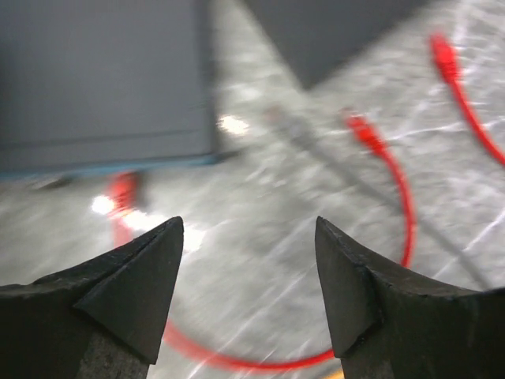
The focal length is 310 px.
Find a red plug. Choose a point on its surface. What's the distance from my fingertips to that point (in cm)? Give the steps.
Where the fingertips would meet: pixel (247, 226), depth ≈ 14.9 cm
Red plug: pixel (443, 51), depth ≈ 22.6 cm
Ahead = object depth - fingertip depth = 22.6 - 14.9 = 7.7 cm
Right of the fingertips ≈ 14.1 cm
Down from the fingertips ≈ -11.9 cm
Distance = √(ahead² + right² + down²) = √(7.7² + 14.1² + (-11.9)²) = 20.0 cm
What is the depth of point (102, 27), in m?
0.190
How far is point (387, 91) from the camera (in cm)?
23.5
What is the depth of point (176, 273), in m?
0.137
